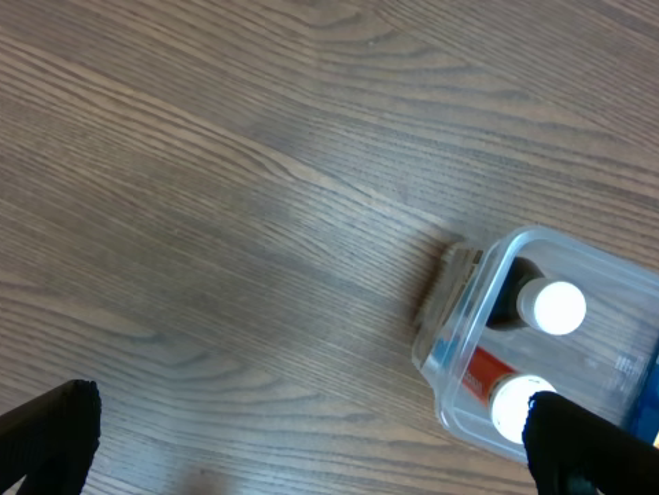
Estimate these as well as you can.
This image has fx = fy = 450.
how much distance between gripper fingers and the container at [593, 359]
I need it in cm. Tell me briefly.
Looks like 36.7 cm.
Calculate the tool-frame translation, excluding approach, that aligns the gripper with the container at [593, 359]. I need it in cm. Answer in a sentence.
Go 23.6 cm right and 17.3 cm down.
